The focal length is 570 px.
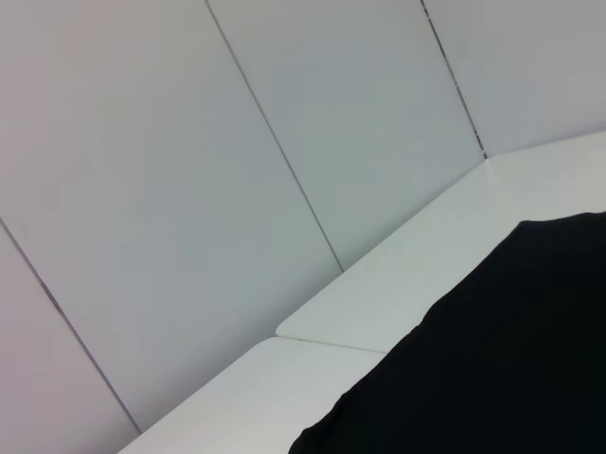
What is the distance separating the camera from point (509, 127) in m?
1.03

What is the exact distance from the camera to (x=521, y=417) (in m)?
0.43

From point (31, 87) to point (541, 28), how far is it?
0.74m

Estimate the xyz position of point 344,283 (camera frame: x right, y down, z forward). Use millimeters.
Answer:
(54, 83, 873)

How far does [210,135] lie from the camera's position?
83.7cm

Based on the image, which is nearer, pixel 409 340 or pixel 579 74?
pixel 409 340

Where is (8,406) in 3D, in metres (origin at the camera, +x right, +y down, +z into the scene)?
(-0.371, 0.219, 0.716)

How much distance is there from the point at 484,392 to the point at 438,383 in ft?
0.16

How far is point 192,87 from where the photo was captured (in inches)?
32.35

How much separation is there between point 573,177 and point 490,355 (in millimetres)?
413

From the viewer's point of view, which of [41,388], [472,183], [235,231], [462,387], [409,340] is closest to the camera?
[462,387]

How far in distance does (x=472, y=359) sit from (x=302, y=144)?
491 mm

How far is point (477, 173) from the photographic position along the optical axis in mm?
1044

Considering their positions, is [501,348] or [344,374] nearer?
[501,348]

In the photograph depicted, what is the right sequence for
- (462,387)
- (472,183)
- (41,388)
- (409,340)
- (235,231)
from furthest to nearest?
(472,183)
(235,231)
(41,388)
(409,340)
(462,387)

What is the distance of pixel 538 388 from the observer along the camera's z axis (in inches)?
17.71

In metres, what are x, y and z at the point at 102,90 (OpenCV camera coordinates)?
(-0.271, -0.183, 0.762)

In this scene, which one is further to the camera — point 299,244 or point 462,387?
point 299,244

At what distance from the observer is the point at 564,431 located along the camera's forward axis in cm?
39.7

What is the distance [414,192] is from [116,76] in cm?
53.1

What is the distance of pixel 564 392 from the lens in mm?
432

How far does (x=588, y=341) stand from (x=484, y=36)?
0.65 meters

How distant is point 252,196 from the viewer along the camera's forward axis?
2.861ft
